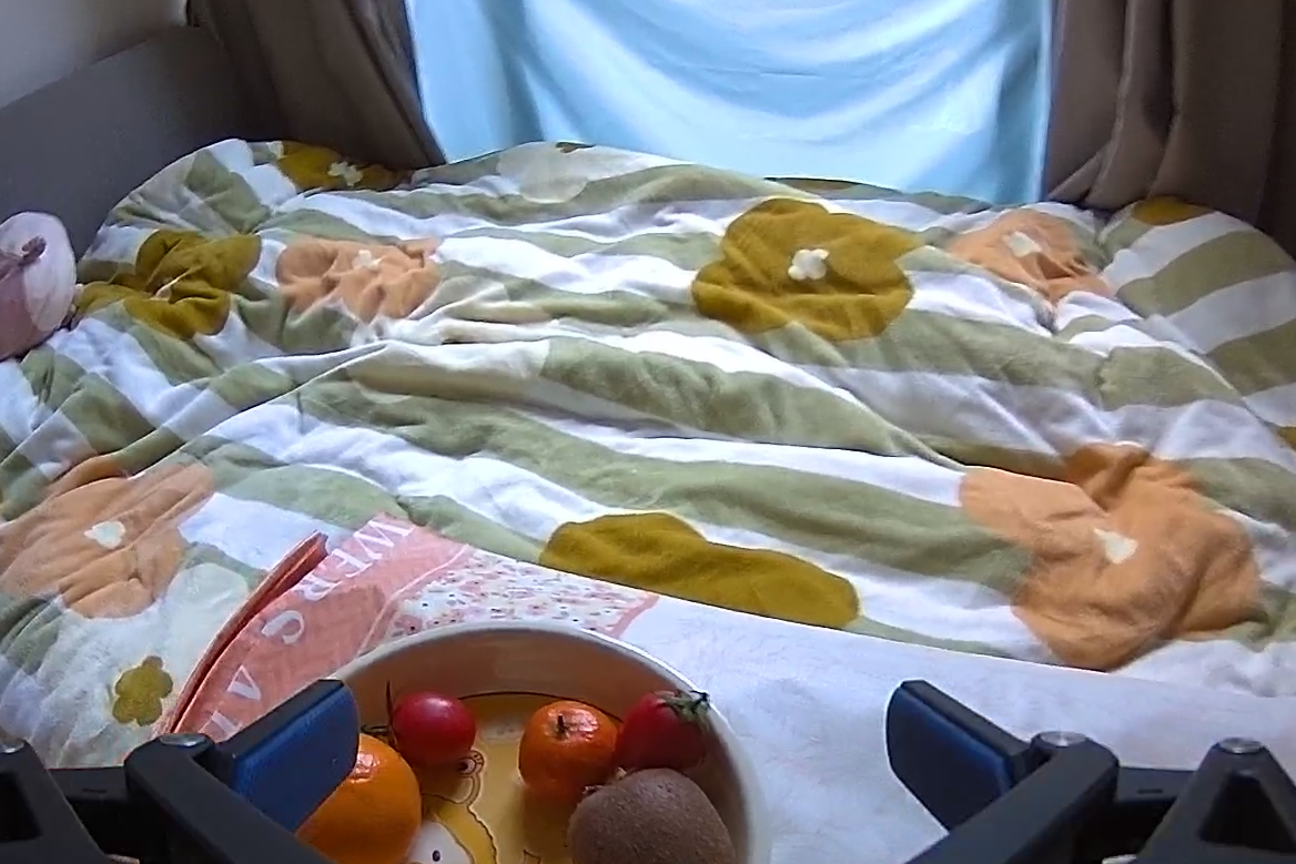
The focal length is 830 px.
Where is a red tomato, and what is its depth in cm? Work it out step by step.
Pixel: (668, 723)
Edge pixels: (619, 731), (707, 731)
Size in the image = 707 - 619 = 88 px
Actual size ≈ 3.1 cm
Distance = focal length × actual size / size in the image = 830 × 3.1 / 88 = 29.2 cm
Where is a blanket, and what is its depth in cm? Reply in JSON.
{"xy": [1038, 433], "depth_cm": 69.1}
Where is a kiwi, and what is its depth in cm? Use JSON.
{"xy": [649, 844], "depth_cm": 24.5}
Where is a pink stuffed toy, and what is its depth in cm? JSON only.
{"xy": [2, 298], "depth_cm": 80.8}
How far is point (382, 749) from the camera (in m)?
0.285
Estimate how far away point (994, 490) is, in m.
0.645
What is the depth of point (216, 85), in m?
1.320
